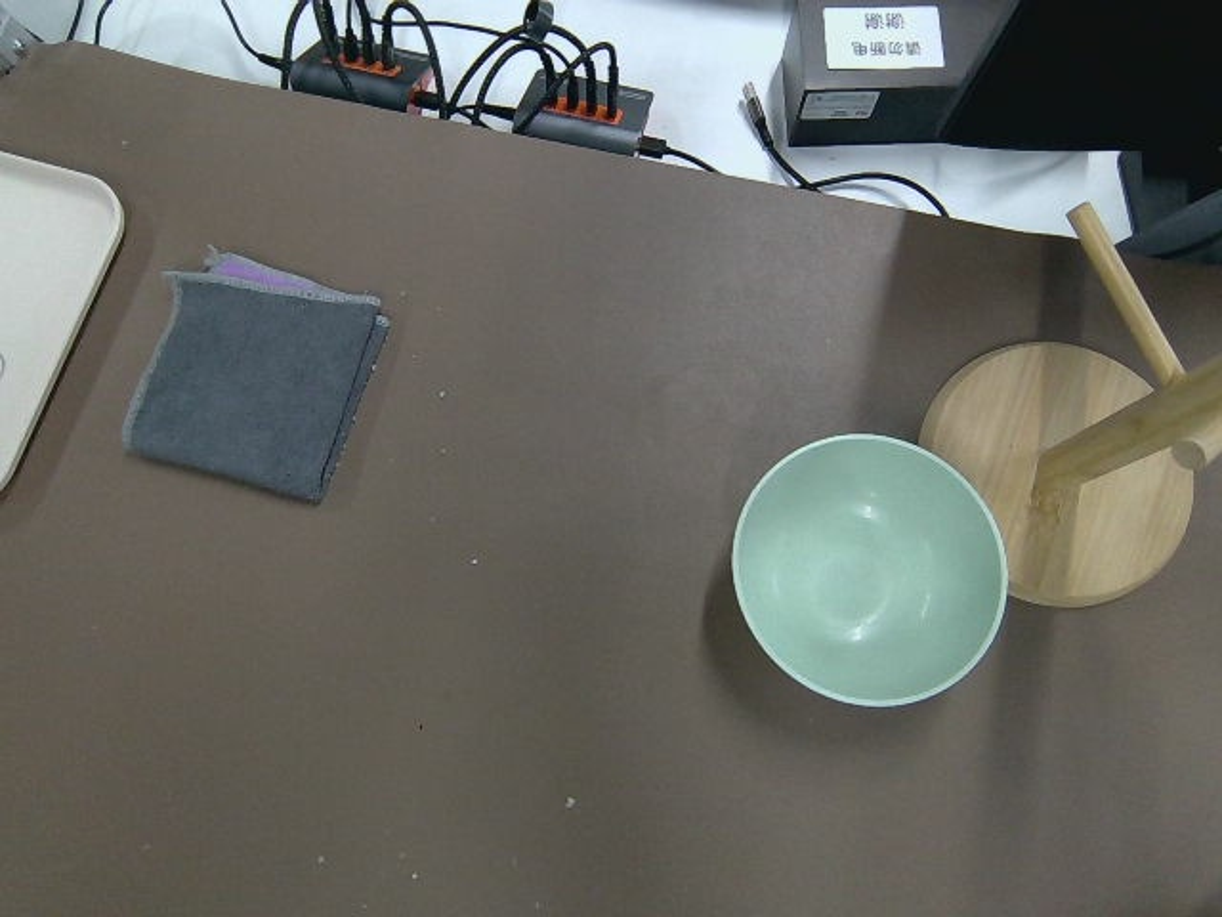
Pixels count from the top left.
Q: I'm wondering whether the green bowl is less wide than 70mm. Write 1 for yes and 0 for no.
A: 0
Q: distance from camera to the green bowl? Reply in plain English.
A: Estimated at 477mm.
